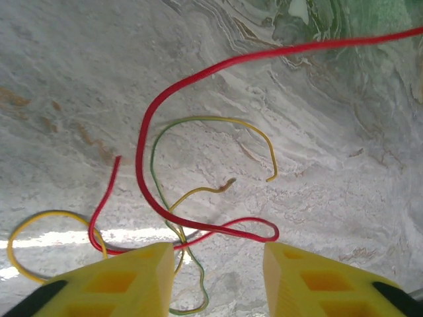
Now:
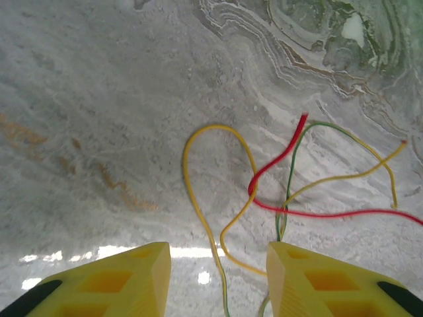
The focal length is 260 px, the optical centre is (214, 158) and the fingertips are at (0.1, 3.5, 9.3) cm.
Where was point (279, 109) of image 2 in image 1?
[234, 77]
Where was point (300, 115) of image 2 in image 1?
[253, 84]
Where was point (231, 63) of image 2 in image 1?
[190, 36]
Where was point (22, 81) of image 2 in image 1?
[4, 50]
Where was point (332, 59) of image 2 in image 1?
[280, 34]
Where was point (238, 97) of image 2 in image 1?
[198, 67]
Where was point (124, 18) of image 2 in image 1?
out of view
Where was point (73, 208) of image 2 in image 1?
[57, 162]
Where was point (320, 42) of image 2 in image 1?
[269, 19]
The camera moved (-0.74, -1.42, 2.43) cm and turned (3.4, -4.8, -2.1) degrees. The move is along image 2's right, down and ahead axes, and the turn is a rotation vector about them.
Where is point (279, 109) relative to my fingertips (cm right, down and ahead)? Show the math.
Same point in image 1: (234, 77)
Lens distortion: small
Corrected for the turn = (234, 77) rotated by (-3.4, 4.8, 2.1) degrees = (258, 94)
Shift in x = 258 - 279 = -21 px
Pixels from centre = 258 - 214 = 44 px
Depth = (focal length * move right - pixels from centre * move ahead) / shift = (260 * (-0.74) - 44 * 2.43) / (-21) = (-192.4 - 106.92) / (-21) = -299.32 / (-21) = 14.3 cm
Right of the camera = (x - centre x) * depth / focal length = (279 - 214) * 14.3 / 260 = 3.6 cm
Down from the camera = (y - centre y) * depth / focal length = (109 - 158) * 14.3 / 260 = -2.7 cm
Offset = (right, down, depth) - fingertips = (3.6, -2.7, 14.3) - (0.1, 3.5, 9.3) = (3.5, -6.2, 5.0) cm
Between the fingers? no
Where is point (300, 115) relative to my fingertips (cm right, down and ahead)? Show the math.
Same point in image 1: (253, 84)
Lens distortion: small
Corrected for the turn = (253, 84) rotated by (-3.4, 4.8, 2.1) degrees = (277, 101)
Shift in x = 277 - 300 = -23 px
Pixels from centre = 277 - 214 = 63 px
Depth = (focal length * move right - pixels from centre * move ahead) / shift = (260 * (-0.74) - 63 * 2.43) / (-23) = (-192.4 - 153.09) / (-23) = -345.49 / (-23) = 15.0 cm
Right of the camera = (x - centre x) * depth / focal length = (300 - 214) * 15.0 / 260 = 5.0 cm
Down from the camera = (y - centre y) * depth / focal length = (115 - 158) * 15.0 / 260 = -2.5 cm
Offset = (right, down, depth) - fingertips = (5.0, -2.5, 15.0) - (0.1, 3.5, 9.3) = (4.9, -6.0, 5.7) cm
Between the fingers? no
